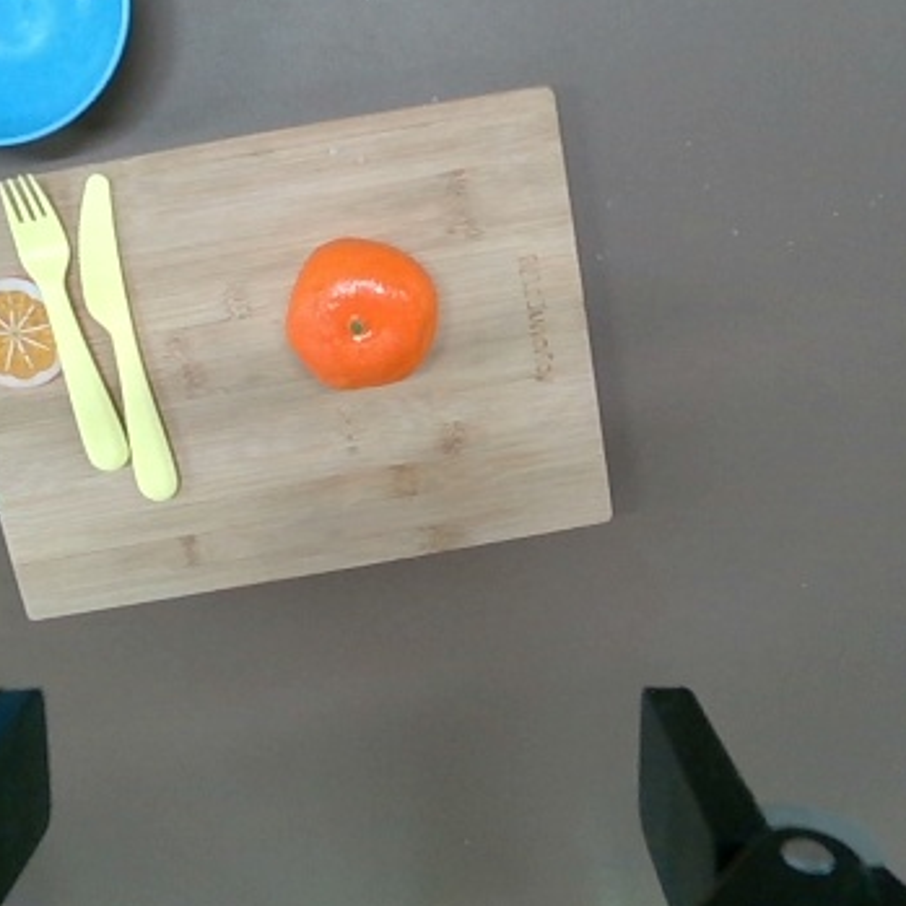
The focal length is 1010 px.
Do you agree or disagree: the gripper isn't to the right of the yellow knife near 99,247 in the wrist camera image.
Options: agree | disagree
disagree
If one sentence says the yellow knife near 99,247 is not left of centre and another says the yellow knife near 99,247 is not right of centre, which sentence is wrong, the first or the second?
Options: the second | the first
the first
